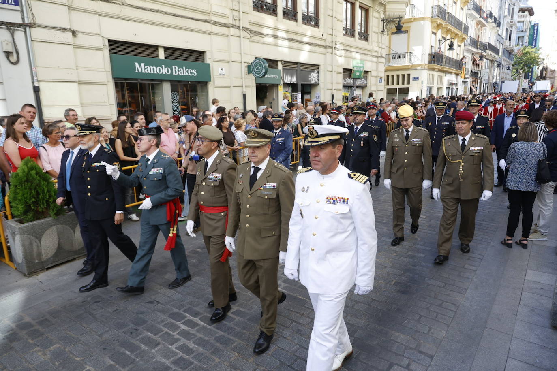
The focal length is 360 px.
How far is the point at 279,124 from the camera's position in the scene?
8.95 metres

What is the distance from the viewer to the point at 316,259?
2885 mm

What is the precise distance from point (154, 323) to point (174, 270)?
1.41m

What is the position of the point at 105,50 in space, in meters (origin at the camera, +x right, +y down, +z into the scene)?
(-5.26, -4.11, 11.01)

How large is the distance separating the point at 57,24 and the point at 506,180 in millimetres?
11162

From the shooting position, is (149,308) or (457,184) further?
(457,184)

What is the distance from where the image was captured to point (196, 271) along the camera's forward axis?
5.36 meters

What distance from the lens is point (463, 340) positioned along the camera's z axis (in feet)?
12.0

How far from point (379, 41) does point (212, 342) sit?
2739 centimetres

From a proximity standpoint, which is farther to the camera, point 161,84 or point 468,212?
point 161,84

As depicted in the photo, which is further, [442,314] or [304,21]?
[304,21]

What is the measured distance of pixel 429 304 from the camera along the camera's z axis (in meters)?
4.32

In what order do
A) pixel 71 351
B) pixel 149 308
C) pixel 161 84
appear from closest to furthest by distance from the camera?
pixel 71 351
pixel 149 308
pixel 161 84

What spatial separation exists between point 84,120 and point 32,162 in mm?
5992

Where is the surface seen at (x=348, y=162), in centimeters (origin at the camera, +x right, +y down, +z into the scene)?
(157, -51, 813)

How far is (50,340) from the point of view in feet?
12.6

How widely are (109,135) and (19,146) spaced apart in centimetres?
233

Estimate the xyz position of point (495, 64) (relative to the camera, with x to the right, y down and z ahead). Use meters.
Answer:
(42.94, -24.01, 71.75)

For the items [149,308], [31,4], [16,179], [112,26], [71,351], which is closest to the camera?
[71,351]

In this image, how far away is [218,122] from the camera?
9094 millimetres

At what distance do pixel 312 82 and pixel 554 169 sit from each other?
15.9 meters

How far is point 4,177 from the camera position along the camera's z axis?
6.21 meters

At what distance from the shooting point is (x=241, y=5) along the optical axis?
15195mm
